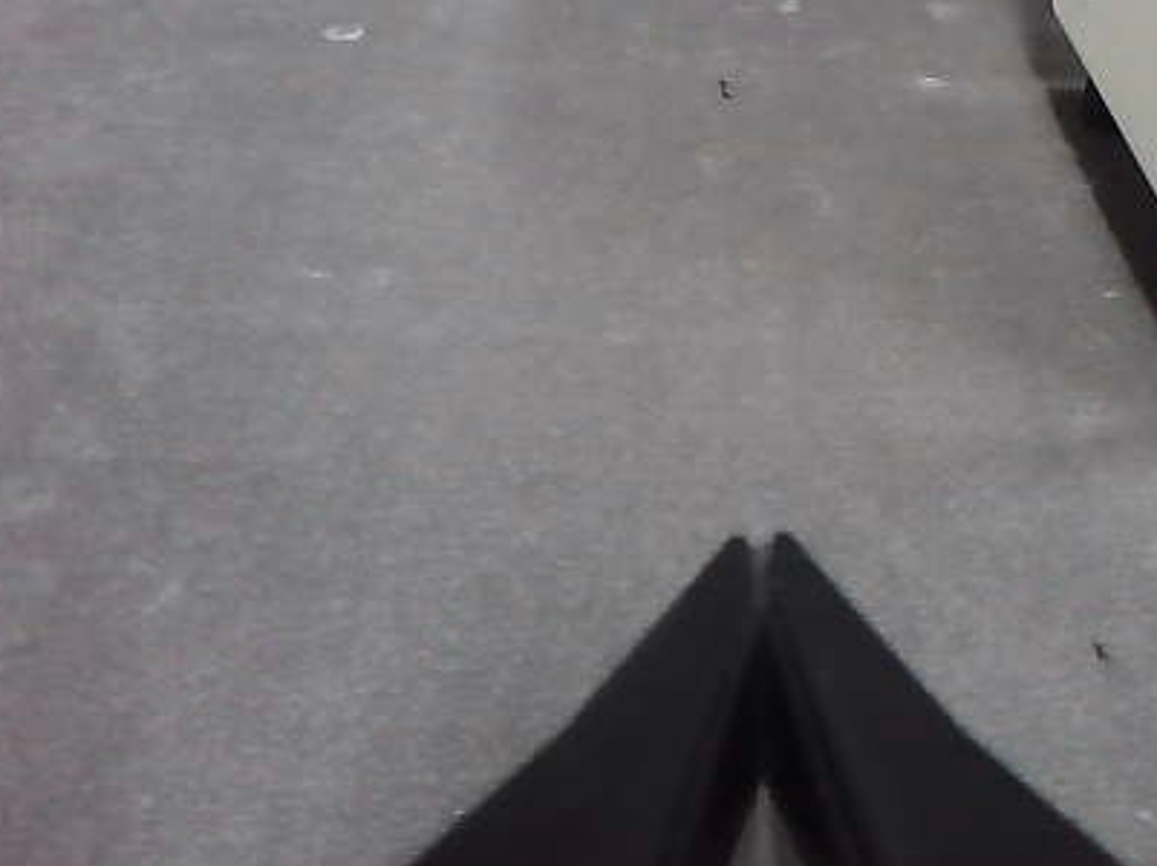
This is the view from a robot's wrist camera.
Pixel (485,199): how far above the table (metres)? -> 0.000m
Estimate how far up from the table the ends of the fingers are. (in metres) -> 0.119m
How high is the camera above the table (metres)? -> 0.211m
